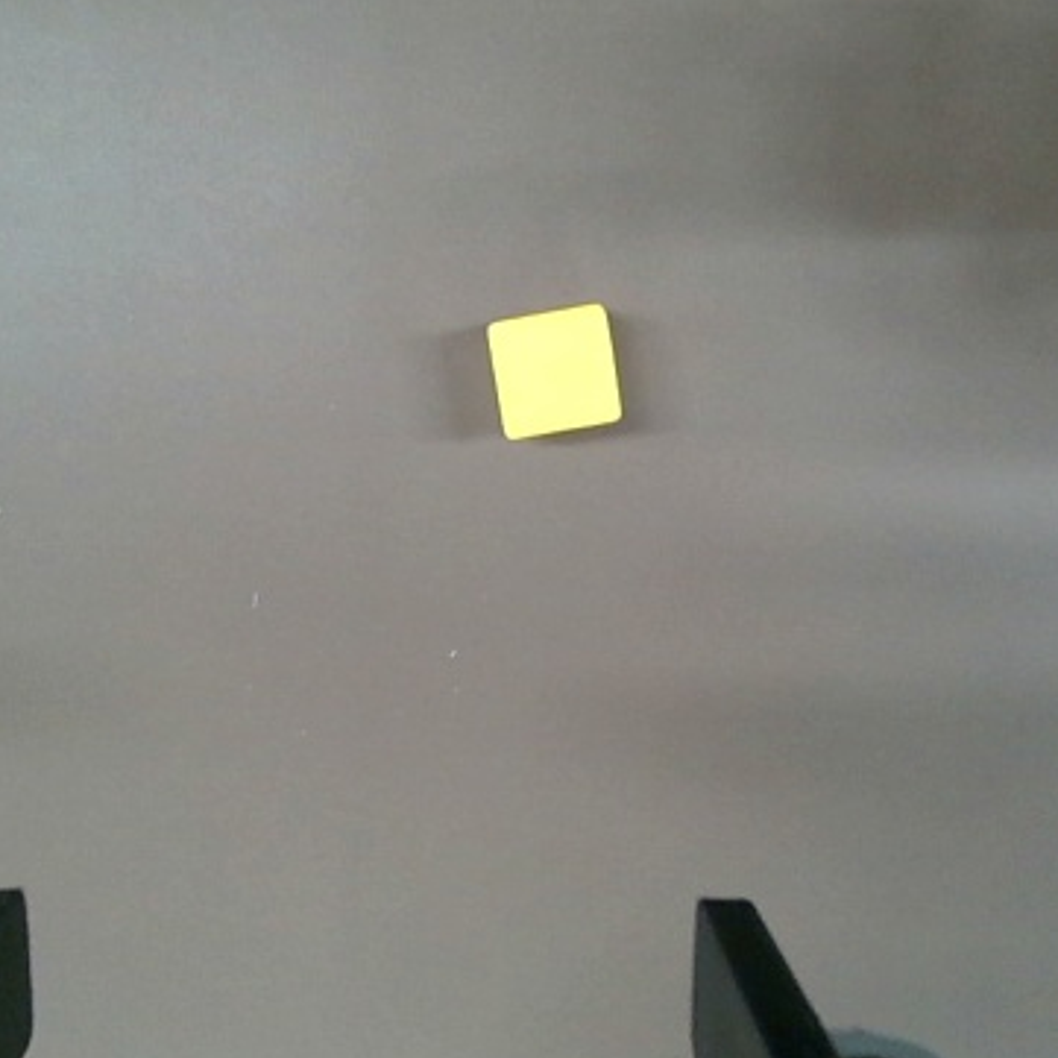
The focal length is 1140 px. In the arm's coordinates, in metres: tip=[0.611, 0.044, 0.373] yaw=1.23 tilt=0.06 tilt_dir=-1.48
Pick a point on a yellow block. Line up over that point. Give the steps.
Yellow block: pixel (552, 361)
Where the gripper would land: (462, 527)
Error right in the picture: about 0.039 m
Error up in the picture: about 0.078 m
Picture right, in the arm's axes = (cos(yaw), sin(yaw)) = (cos(1.23), sin(1.23)) = (0.334, 0.942)
Picture up, in the arm's axes = (-sin(yaw), cos(yaw)) = (-0.942, 0.334)
Move = error right * picture right + error up * picture up = 0.039 * (0.334, 0.942) + 0.078 * (-0.942, 0.334) = (-0.060, 0.063) m
New position = tip + move = (0.611, 0.044) + (-0.060, 0.063) = (0.551, 0.107) m
Distance to move = sqrt((-0.060)^2 + 0.063^2) = 0.087 m
Lined up before moving (within 0.02 m)? 0.087 >= 0.02, so no
